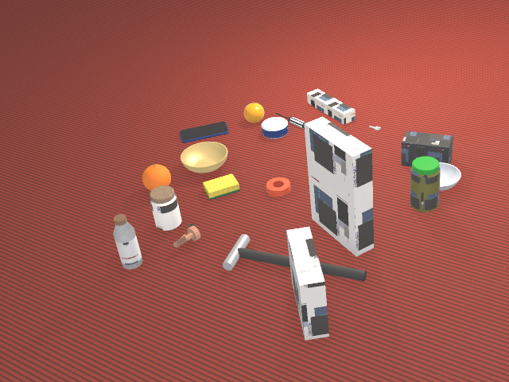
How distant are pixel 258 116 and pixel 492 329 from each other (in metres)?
1.06

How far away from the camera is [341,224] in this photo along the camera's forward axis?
65.90 inches

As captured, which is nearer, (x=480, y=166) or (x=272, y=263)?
(x=272, y=263)

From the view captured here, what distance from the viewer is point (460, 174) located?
1.84 metres

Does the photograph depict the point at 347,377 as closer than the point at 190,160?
Yes

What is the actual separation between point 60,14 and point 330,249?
220.2cm

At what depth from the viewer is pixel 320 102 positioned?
7.385 feet

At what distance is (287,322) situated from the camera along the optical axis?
1.52 meters

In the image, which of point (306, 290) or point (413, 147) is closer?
point (306, 290)

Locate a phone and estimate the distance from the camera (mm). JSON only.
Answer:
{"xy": [203, 132], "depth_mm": 2229}

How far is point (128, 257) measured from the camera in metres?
1.71

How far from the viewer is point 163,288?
5.442ft

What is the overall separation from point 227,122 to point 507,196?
920 millimetres

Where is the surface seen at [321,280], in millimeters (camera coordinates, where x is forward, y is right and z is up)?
(1388, 135, -179)

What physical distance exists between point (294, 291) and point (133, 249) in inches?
16.44

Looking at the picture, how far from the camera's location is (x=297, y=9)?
3.03 m

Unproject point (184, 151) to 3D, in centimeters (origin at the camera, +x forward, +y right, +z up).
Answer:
(208.0, -21.1, 11.8)

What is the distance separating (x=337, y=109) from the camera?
2.19 meters
